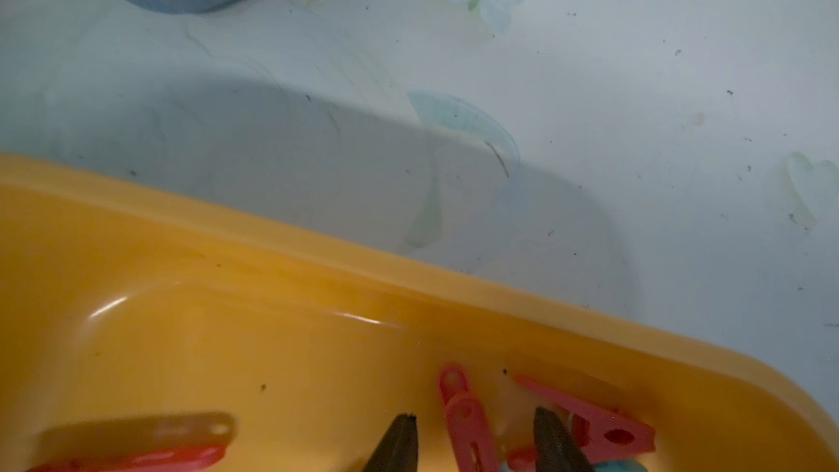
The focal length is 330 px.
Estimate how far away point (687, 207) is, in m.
0.163
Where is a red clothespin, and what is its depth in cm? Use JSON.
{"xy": [464, 414], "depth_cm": 11.7}
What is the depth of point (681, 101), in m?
0.174
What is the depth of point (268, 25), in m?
0.145
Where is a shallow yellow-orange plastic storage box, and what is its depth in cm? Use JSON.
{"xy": [194, 321], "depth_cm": 11.8}
